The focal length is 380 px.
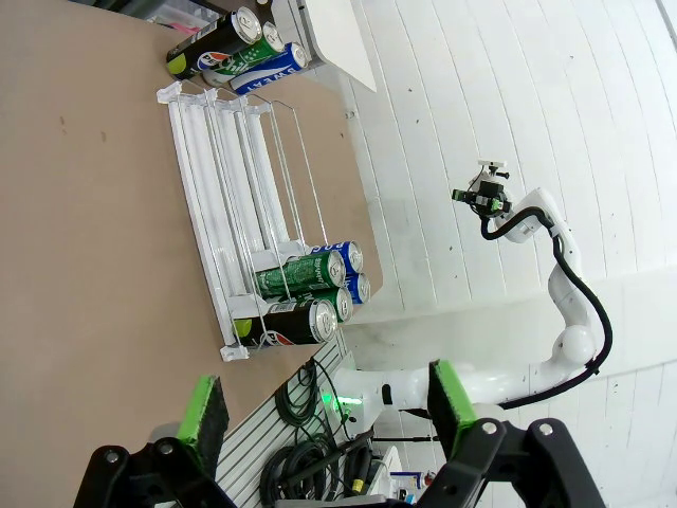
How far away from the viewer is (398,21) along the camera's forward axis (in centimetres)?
184.0

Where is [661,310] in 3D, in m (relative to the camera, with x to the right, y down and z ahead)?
(1.806, 0.290, 1.569)

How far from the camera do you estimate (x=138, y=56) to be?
16.23 inches

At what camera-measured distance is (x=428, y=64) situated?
6.037ft

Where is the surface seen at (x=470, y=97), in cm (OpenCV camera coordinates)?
(69.5, -83.6, 180.4)

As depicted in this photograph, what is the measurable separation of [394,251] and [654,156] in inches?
62.79

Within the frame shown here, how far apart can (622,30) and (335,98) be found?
71.05 inches

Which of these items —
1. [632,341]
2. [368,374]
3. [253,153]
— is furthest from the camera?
[632,341]

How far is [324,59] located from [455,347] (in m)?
1.639

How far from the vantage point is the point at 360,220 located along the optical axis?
1039mm

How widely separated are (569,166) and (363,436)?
63.93 inches

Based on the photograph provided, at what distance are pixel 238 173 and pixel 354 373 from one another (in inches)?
27.12

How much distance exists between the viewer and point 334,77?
2.051 metres

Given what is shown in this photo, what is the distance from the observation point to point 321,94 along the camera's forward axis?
0.930m

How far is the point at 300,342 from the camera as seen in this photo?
46.1 cm

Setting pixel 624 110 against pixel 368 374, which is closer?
pixel 368 374

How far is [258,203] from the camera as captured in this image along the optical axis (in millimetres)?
614

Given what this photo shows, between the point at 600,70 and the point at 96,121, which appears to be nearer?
the point at 96,121

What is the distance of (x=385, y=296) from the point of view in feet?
7.134

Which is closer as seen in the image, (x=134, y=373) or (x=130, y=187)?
(x=134, y=373)

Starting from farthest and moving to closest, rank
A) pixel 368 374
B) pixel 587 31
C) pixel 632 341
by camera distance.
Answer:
1. pixel 632 341
2. pixel 587 31
3. pixel 368 374

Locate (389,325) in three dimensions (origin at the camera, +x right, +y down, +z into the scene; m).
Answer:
(0.307, 0.389, 2.192)

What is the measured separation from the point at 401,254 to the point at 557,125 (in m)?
1.112
